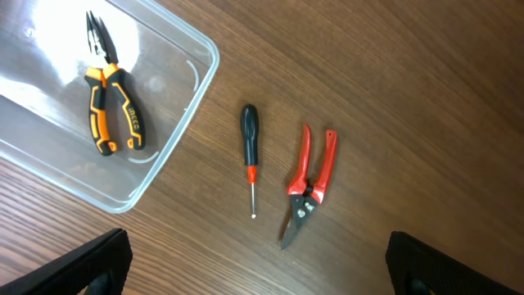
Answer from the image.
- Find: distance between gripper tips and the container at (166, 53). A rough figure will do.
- 29 cm.
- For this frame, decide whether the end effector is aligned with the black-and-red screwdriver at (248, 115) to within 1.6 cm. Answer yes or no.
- No.
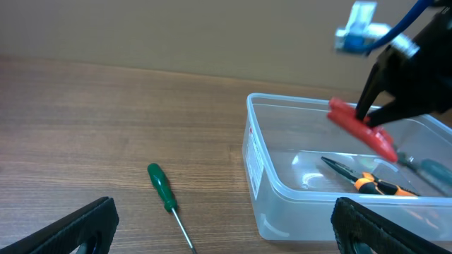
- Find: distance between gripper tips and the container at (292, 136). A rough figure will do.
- 30 cm.
